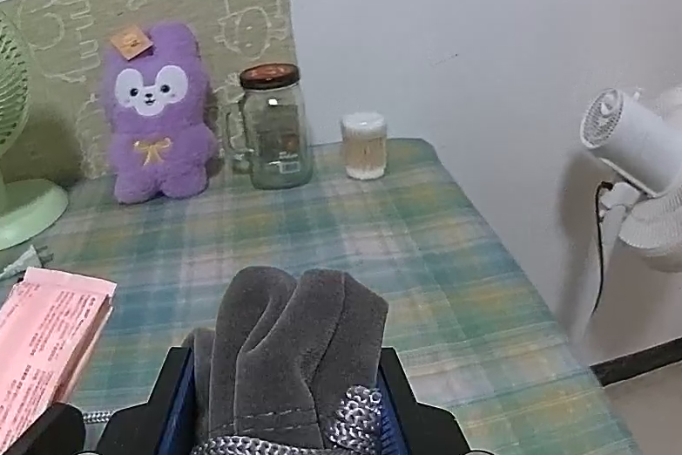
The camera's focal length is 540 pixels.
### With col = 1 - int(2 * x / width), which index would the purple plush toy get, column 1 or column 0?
column 1

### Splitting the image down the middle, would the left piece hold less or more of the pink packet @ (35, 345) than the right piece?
more

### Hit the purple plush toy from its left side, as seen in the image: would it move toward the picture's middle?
yes

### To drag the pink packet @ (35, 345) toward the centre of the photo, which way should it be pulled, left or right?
right

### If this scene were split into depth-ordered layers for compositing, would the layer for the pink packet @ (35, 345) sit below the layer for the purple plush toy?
no

